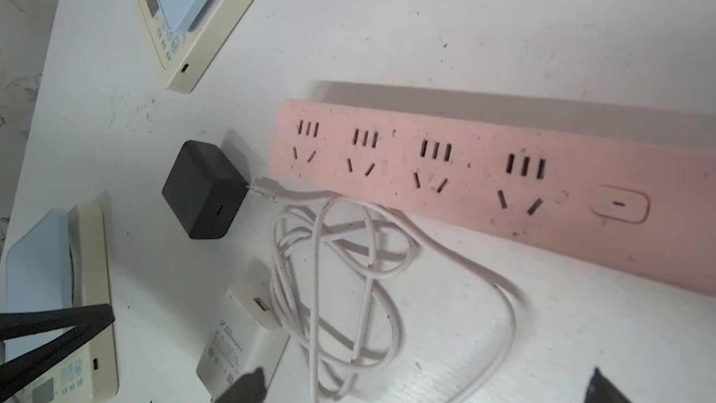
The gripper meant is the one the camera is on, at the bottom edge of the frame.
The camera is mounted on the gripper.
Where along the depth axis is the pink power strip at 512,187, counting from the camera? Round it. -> 6 inches.
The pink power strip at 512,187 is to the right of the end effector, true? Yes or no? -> Yes.
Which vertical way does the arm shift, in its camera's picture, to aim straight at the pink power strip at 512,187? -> Up.
